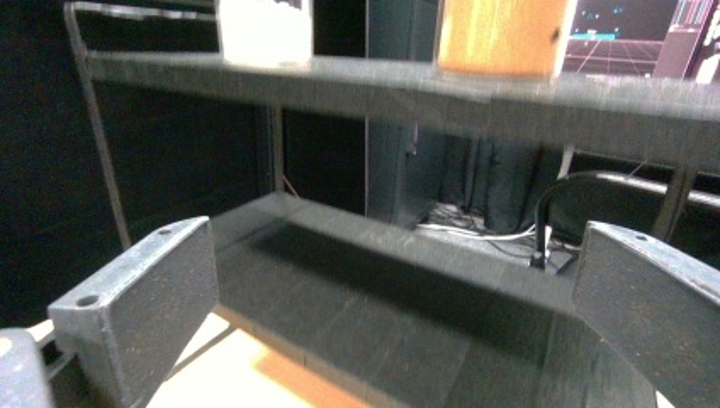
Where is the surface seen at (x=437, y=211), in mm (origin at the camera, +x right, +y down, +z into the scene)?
(485, 40, 2294)

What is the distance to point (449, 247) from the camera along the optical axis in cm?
33.9

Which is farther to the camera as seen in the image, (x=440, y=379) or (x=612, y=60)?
(x=612, y=60)

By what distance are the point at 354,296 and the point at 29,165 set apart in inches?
42.27

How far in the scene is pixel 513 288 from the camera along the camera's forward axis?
28.4cm

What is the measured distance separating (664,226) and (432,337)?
0.18 m

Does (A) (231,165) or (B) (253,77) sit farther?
(A) (231,165)

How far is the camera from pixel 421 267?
0.31 meters

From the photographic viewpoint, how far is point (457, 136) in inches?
83.89

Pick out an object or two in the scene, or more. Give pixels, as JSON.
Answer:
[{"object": "brown jar", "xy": [503, 34]}]

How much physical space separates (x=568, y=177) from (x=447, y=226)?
1495 mm

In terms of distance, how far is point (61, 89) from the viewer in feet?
3.10

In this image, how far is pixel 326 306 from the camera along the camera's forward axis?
0.26 metres

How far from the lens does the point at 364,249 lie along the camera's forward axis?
13.09 inches

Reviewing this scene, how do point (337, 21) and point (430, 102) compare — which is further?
point (337, 21)

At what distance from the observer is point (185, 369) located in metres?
0.34

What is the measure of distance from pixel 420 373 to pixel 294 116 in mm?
1381

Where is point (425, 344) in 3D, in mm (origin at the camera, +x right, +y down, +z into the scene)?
(41, 86, 228)
